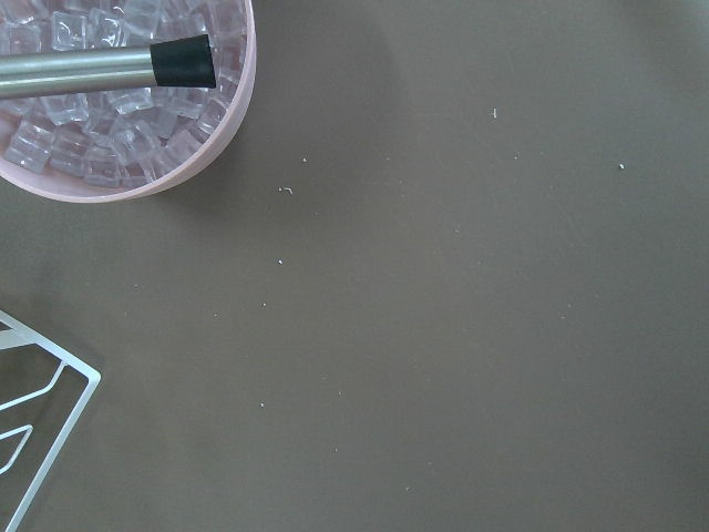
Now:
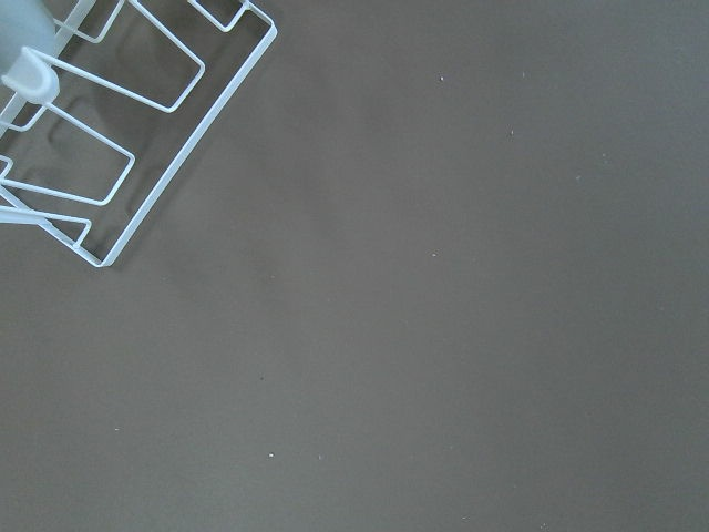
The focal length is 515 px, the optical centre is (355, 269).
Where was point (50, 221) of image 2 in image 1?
out of view
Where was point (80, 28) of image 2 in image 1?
out of view
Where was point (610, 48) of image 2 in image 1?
[420, 359]
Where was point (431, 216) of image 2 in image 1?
out of view
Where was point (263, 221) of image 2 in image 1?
out of view
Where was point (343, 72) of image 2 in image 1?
[166, 412]
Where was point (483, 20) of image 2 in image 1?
[292, 347]
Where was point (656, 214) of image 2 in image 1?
[491, 518]
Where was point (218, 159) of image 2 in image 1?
[58, 507]
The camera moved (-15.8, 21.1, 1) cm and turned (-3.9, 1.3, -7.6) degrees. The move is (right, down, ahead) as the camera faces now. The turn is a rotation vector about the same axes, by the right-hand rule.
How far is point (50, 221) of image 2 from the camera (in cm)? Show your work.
Match in image 1: out of view, so can't triangulate
Depth by eye ≈ 40.5 cm
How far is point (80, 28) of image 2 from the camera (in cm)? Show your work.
Match in image 1: out of view, so can't triangulate
Depth by eye ≈ 39.4 cm
